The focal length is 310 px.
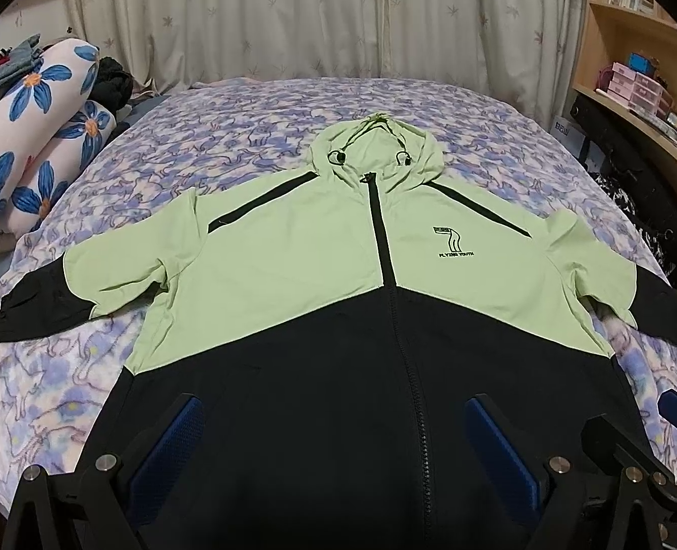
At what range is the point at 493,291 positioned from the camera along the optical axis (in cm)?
34.7

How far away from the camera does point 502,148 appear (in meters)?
0.68

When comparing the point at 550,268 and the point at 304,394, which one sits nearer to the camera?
the point at 304,394

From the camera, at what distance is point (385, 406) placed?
23.1cm

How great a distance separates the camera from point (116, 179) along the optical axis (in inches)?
22.64

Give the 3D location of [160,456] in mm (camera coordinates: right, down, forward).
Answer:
(-53, 52, 69)

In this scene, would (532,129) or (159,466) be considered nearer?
(159,466)

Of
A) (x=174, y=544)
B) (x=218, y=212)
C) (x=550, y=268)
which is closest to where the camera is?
(x=174, y=544)

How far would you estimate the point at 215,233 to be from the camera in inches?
16.02

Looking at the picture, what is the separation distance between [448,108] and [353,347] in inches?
35.92

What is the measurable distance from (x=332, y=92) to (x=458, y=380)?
3.275 feet

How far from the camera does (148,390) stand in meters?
0.24

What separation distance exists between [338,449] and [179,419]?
0.16 meters

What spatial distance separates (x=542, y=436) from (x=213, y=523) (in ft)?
0.93

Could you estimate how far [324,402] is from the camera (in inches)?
9.40

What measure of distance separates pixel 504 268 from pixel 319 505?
1.173ft

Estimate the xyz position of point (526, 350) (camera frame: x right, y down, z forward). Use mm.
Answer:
(203, 75, 281)

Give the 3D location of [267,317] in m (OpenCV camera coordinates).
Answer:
(-0.074, 0.043, 0.312)

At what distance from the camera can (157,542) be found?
13.6 cm

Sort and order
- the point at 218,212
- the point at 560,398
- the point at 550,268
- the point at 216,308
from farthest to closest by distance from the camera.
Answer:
the point at 218,212, the point at 550,268, the point at 216,308, the point at 560,398

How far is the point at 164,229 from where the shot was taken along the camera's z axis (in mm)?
419

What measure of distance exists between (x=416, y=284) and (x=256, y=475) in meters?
0.27

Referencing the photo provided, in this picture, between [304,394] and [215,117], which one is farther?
[215,117]
